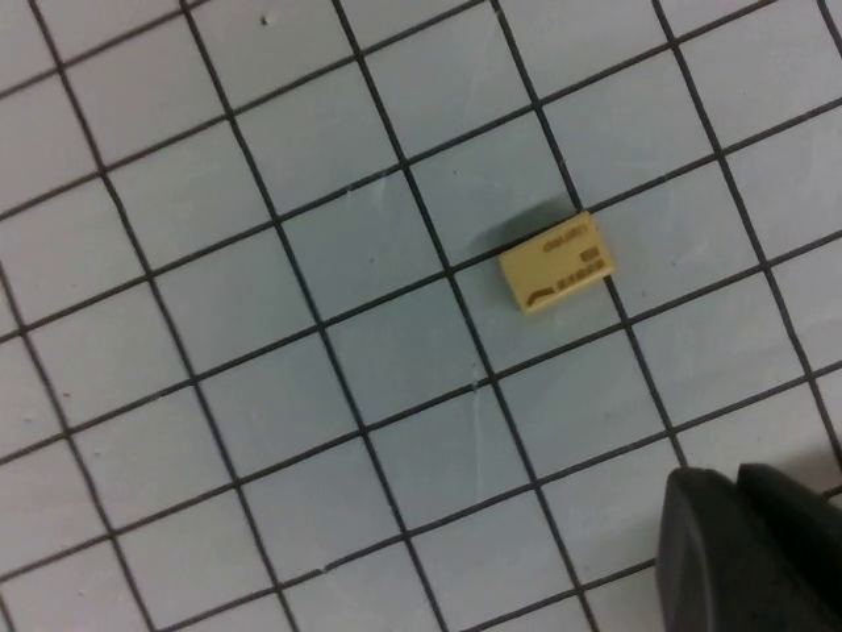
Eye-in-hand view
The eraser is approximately 22mm in width.
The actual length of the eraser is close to 34mm.
